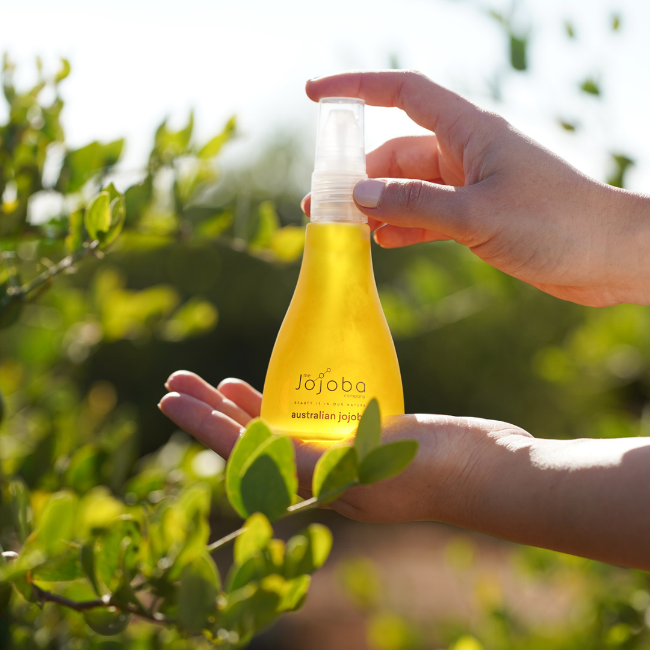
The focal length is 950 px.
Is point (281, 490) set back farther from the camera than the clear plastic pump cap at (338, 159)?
No.
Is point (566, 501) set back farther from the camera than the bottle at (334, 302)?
No.
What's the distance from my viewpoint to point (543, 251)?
About 41.1 centimeters.
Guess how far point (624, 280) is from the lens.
Its depth is about 43.6 centimeters.
